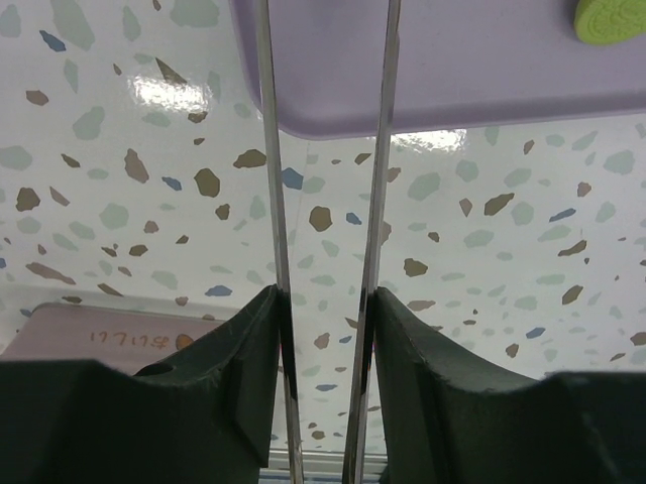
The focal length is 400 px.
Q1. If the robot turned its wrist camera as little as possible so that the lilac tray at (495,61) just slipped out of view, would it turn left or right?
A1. left

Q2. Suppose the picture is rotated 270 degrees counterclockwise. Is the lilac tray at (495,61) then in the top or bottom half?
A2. bottom

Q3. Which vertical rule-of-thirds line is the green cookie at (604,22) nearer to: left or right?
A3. right

